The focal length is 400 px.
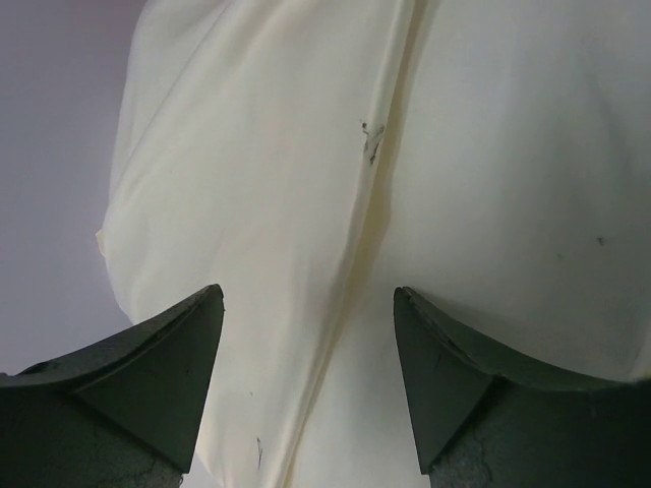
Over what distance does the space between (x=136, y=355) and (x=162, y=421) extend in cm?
2.1

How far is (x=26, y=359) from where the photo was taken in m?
0.463

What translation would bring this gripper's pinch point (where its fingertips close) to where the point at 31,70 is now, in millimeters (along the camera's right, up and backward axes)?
(-313, 211, -281)

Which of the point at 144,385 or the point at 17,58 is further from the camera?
the point at 17,58

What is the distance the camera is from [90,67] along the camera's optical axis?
0.465m

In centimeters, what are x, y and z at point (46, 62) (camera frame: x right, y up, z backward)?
(-30.7, 20.6, -43.8)

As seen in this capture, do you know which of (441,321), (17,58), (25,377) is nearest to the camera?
(25,377)

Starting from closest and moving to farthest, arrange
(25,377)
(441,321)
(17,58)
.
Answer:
1. (25,377)
2. (441,321)
3. (17,58)

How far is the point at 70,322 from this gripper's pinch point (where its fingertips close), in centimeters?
46.3

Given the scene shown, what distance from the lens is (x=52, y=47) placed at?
0.440 m

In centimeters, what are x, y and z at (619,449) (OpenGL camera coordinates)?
(3.1, -2.1, -4.1)

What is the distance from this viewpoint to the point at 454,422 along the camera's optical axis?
82 millimetres

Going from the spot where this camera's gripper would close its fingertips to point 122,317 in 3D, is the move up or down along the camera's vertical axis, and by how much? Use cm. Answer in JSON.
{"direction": "down", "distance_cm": 7.4}

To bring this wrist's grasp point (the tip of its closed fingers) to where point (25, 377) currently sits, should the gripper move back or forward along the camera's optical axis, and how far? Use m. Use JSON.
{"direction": "back", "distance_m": 0.083}

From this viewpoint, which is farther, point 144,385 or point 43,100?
point 43,100

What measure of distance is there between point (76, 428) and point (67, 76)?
1.699 ft

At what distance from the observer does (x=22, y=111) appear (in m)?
0.431

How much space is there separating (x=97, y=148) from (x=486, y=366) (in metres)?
0.527

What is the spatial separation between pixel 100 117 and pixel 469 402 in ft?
1.759

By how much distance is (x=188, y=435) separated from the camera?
0.368ft

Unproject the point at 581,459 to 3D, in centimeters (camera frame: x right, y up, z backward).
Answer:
(3.1, -2.5, -4.7)

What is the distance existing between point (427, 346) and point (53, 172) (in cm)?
50.2

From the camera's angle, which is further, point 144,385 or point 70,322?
point 70,322

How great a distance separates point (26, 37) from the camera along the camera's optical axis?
425 millimetres

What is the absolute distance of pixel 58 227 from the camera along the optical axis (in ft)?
1.529

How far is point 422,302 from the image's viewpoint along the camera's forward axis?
0.402 ft

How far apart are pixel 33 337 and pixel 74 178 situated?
19.3cm
